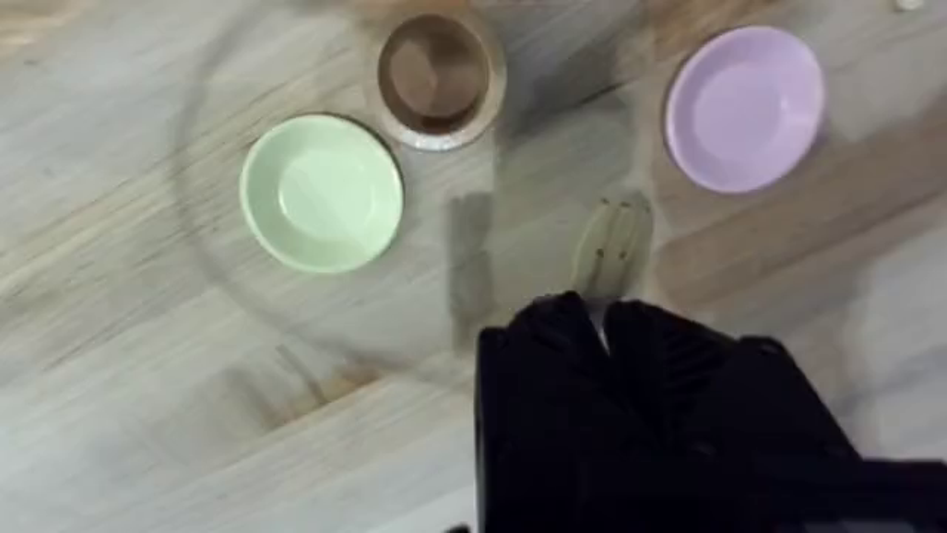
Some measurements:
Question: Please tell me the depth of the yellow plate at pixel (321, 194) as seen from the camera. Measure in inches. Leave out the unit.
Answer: 10.8

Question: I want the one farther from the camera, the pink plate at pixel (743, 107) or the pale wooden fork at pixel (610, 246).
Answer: pink plate

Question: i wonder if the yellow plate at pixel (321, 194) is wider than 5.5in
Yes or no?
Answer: no

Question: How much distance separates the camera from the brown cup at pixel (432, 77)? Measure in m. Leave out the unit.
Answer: 0.254

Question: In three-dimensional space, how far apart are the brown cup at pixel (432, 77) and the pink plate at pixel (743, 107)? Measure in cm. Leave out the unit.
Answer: 15.7

